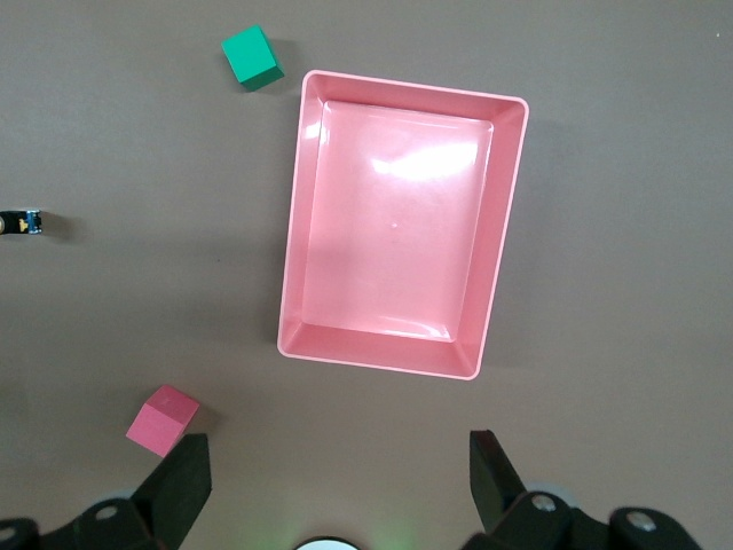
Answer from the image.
Moving the green cube at (247, 50) over to the pink tray at (406, 166) requires a horizontal shift in the frame to the right.
For the pink cube at (166, 413) to get to the pink tray at (406, 166), it must be dragged across the image to the right.
